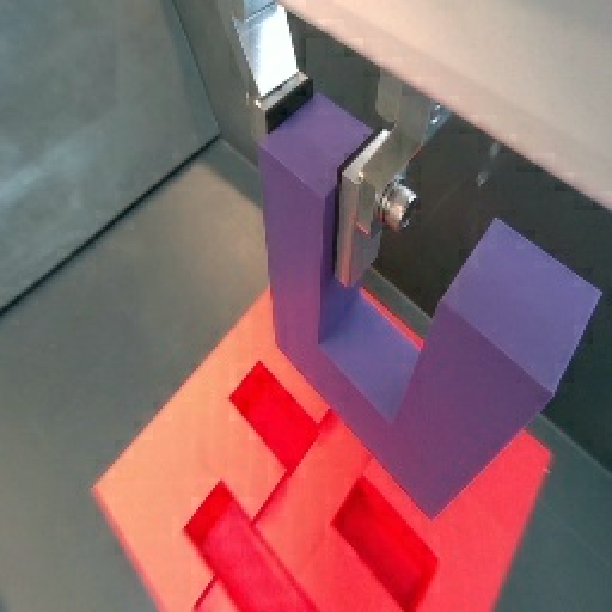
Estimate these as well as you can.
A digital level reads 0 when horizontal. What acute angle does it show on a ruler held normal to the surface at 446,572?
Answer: 88 degrees
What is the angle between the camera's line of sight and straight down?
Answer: 35 degrees
